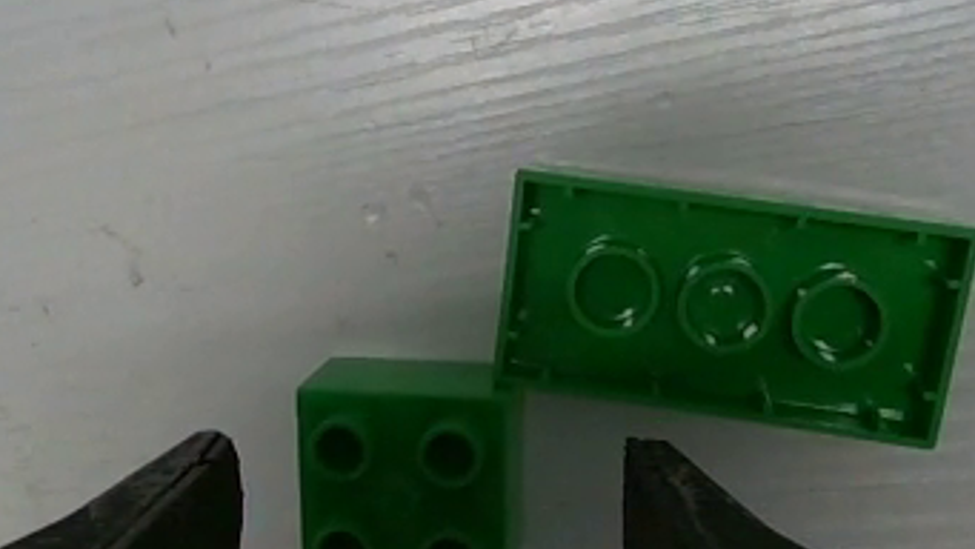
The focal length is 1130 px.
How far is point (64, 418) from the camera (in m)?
0.193
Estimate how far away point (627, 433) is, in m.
0.177
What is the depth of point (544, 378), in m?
0.167
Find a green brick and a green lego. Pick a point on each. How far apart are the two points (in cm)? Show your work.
Green brick: at (784, 313), depth ≈ 16.1 cm
Green lego: at (410, 441), depth ≈ 16.2 cm
Difference in the image plane ≈ 5.7 cm
Depth difference = 16.2 - 16.1 = 0.1 cm
Total distance = √(difference in the image plane² + depth difference²) = √(5.7² + 0.1²) = 5.7 cm
